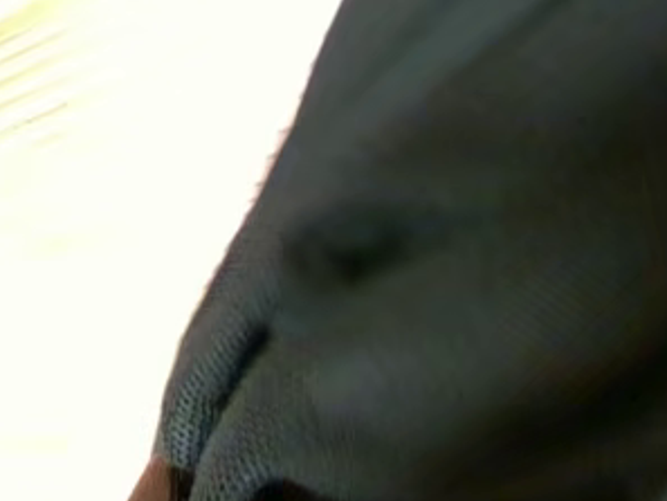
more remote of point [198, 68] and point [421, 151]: point [198, 68]
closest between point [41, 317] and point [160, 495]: point [160, 495]
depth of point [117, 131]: 10.4 in
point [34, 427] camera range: 11.8 in
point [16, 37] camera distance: 10.5 in
